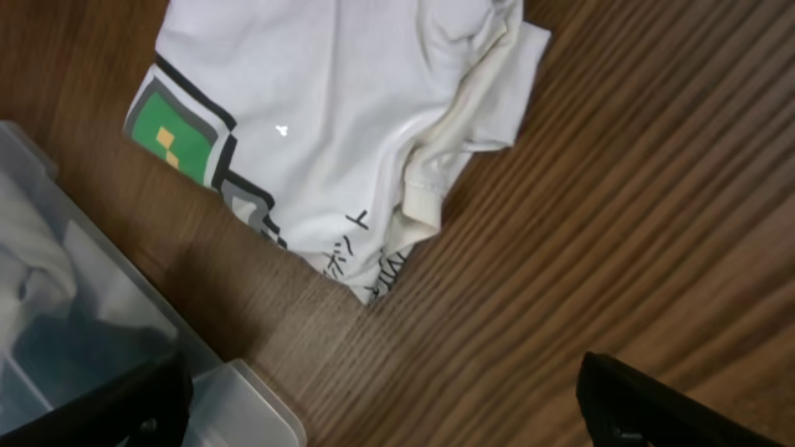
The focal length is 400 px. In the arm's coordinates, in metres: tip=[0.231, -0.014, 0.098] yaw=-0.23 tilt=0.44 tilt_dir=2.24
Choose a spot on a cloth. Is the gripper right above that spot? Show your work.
Cloth: pixel (321, 104)
Spot straight below the gripper: (473, 258)
Gap right in the picture ≈ -0.067 m
Gap up in the picture ≈ 0.073 m
Picture right, in the arm's axes = (cos(yaw), sin(yaw)) = (cos(-0.23), sin(-0.23)) = (0.974, -0.228)
Picture up, in the arm's axes = (-sin(yaw), cos(yaw)) = (0.228, 0.974)
Move = gap right × picture right + gap up × picture up = -0.067 × (0.974, -0.228) + 0.073 × (0.228, 0.974) = (-0.049, 0.086) m
New position = tip + move = (0.231, -0.014) + (-0.049, 0.086) = (0.182, 0.072) m
Length of the move = √((-0.049)² + 0.086²) = 0.099 m
Lined up (within 0.02 m)? 0.099 ≥ 0.02, so no
